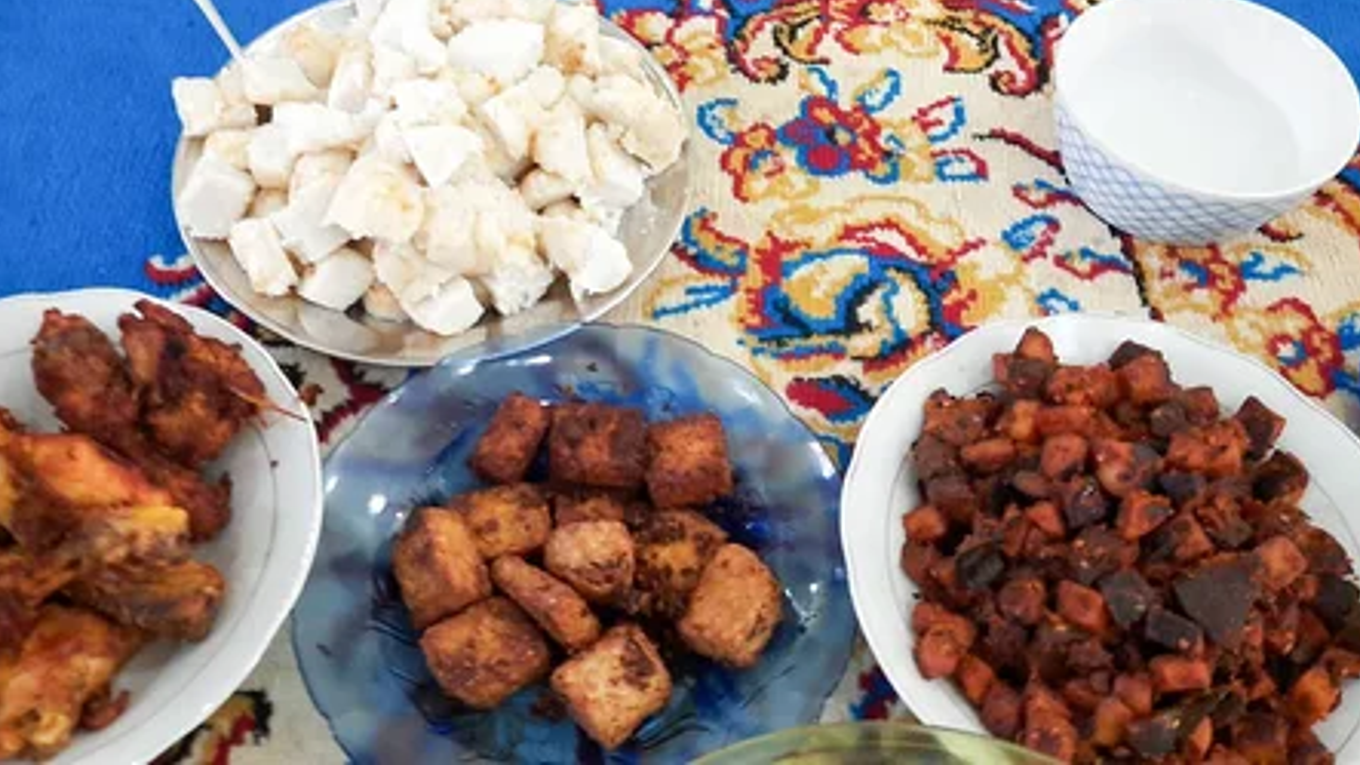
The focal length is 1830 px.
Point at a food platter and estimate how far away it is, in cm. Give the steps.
Location: (403, 336)
Edges: (194, 262), (673, 238)
Span in pixels = sqrt((673 - 194)^2 + (262 - 238)^2) = 480 px
Real span ≈ 20.6 cm
Distance from the camera = focal length * real span / span in pixels = 1830 * 20.6 / 480 = 78.5 cm
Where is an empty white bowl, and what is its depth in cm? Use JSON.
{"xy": [1198, 115], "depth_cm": 86.7}
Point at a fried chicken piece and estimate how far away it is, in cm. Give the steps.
Location: (121, 407)
Edges: (41, 321), (225, 526)
Span in pixels = sqrt((225 - 41)^2 + (526 - 321)^2) = 275 px
Real span ≈ 10.4 cm
Distance from the camera = focal length * real span / span in pixels = 1830 * 10.4 / 275 = 69.2 cm
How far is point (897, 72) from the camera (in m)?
0.932
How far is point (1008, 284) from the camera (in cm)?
84.9
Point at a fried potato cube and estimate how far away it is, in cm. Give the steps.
Location: (486, 652)
Edges: (425, 659), (551, 649)
Span in pixels = sqrt((551 - 425)^2 + (659 - 649)^2) = 126 px
Real span ≈ 4.6 cm
Distance from the camera = focal length * real span / span in pixels = 1830 * 4.6 / 126 = 66.8 cm
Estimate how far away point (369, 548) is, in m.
0.713
